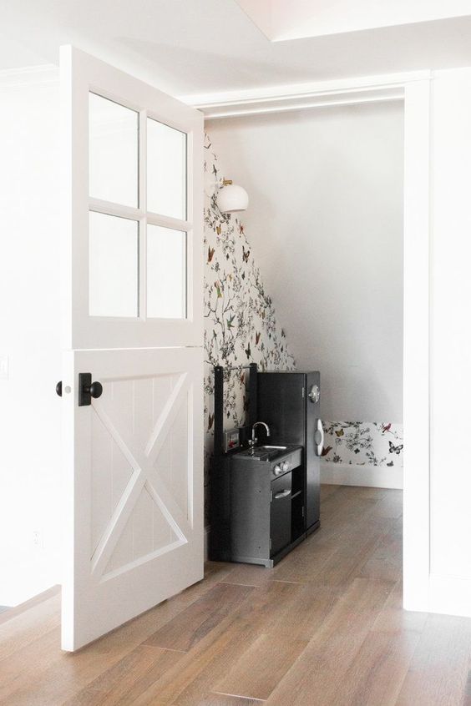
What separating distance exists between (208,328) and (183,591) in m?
1.35

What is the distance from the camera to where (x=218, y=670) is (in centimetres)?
259

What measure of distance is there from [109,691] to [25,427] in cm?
142

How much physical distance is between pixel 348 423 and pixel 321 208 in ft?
7.09

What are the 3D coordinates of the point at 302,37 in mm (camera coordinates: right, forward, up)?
(245, 2791, 1151)

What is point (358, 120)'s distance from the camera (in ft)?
12.6

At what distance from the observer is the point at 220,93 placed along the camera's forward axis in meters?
3.43

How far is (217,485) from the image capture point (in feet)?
12.9

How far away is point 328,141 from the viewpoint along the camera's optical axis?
3.98m

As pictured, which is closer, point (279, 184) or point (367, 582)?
point (367, 582)

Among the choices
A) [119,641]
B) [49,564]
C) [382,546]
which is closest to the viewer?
[119,641]

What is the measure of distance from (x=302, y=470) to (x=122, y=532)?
170 centimetres

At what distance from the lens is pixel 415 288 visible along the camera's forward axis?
10.4ft

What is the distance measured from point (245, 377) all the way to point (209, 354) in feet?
1.79

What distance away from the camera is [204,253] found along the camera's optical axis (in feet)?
13.0

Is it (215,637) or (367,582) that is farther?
(367,582)

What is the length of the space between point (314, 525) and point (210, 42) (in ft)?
9.30

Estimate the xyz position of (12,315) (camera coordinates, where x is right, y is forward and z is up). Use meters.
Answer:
(-1.02, 3.50, 0.17)

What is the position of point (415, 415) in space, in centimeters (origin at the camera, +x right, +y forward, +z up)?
(75, 319, -26)

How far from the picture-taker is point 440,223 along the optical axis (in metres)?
3.15

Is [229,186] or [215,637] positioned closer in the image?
[215,637]

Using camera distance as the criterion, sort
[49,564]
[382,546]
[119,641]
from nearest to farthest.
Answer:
[119,641]
[49,564]
[382,546]

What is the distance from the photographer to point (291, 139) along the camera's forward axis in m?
3.99
